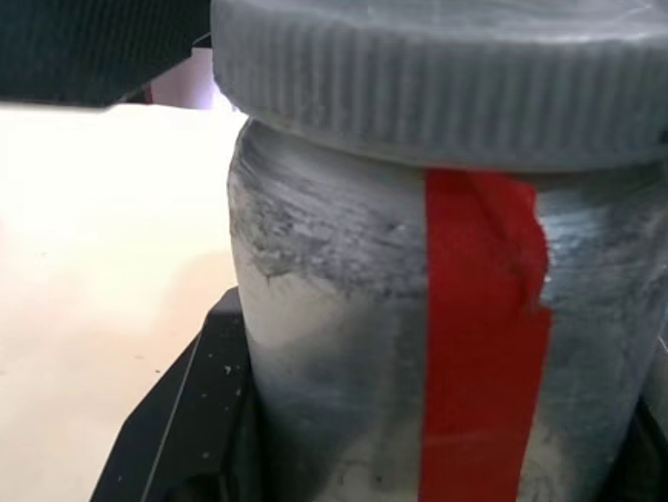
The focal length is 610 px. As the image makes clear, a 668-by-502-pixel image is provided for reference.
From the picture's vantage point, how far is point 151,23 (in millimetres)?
75

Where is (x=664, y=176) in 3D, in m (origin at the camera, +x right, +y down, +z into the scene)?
(0.031, -0.007, 0.056)

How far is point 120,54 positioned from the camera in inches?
2.86

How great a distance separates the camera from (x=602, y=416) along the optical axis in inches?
2.27

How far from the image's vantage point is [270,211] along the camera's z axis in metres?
0.058

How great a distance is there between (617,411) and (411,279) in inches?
1.02

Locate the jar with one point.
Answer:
[454,393]

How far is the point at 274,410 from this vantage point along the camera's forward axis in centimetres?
6.4

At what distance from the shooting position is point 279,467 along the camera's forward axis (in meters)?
0.067

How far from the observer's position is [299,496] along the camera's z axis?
2.61 inches

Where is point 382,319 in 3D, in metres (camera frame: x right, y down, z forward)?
(0.004, 0.006, 0.055)

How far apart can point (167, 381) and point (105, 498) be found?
0.53 inches

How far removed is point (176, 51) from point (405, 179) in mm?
44

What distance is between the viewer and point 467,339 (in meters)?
0.054

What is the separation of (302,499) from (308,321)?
2.3cm
